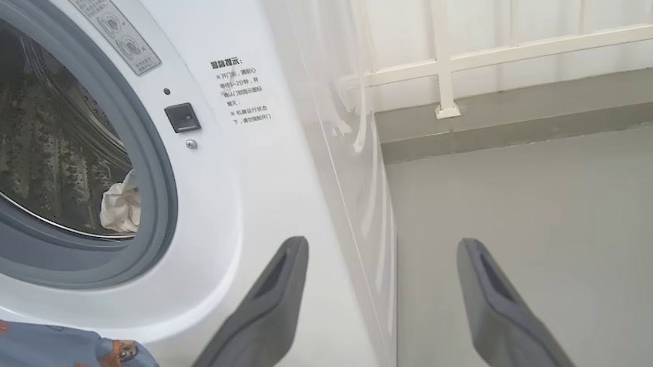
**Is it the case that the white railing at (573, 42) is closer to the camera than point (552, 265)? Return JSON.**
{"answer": false}

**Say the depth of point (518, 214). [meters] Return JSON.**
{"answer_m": 0.735}

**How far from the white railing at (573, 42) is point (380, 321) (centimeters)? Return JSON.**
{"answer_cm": 86.8}

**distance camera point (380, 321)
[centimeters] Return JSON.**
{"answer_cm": 47.3}

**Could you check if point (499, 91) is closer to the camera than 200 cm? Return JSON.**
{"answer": true}

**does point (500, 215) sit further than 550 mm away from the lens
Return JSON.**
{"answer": true}

